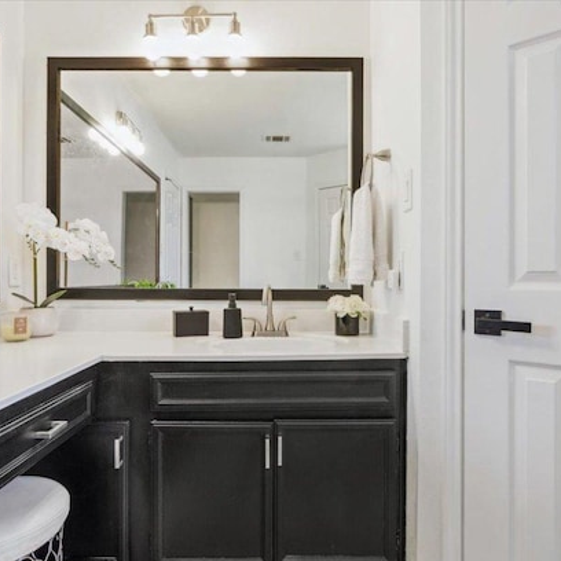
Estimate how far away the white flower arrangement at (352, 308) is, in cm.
189.3
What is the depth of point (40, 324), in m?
1.88
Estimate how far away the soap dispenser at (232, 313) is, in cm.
195.5
